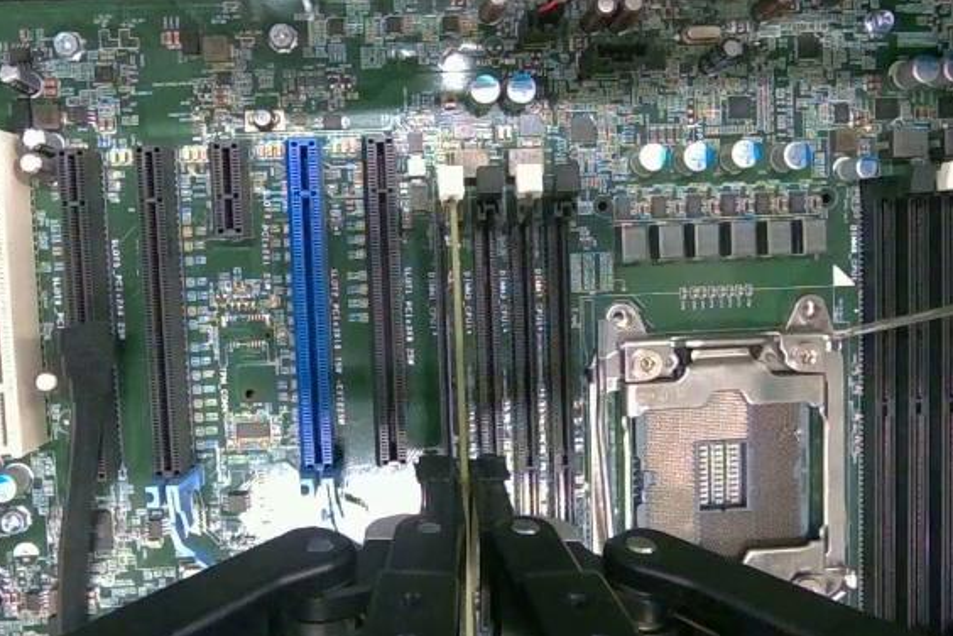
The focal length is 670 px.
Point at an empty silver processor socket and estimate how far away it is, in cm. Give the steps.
Pixel: (720, 445)
Endpoints: (591, 452), (848, 444)
Size in pixels = sqrt((848 - 591)**2 + (452 - 444)**2) = 257 px
Physical size ~ 7.8 cm
Distance from the camera = focal length * physical size / size in pixels = 670 * 7.8 / 257 = 20.3 cm
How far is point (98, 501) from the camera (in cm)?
18.9
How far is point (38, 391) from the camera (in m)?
0.181
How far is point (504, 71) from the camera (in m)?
0.188
